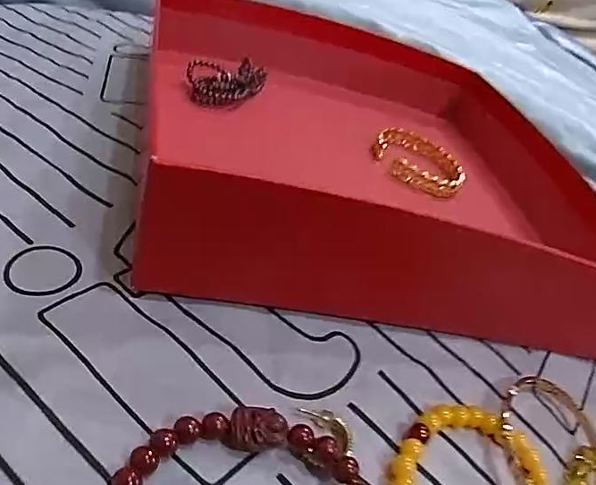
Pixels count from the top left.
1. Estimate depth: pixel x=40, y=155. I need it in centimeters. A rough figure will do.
22 centimeters
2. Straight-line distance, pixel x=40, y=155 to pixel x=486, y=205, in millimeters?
249 millimeters
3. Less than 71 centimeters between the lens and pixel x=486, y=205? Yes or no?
yes
